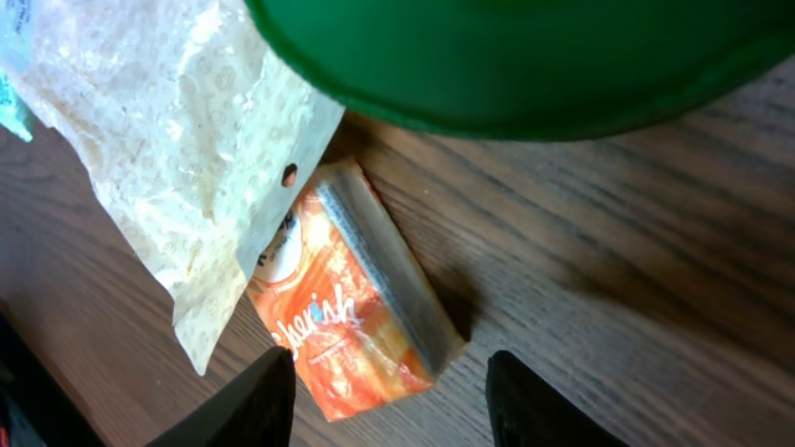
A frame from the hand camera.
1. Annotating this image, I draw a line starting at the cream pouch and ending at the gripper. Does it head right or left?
Right
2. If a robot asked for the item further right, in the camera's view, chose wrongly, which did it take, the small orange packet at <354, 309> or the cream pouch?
The cream pouch
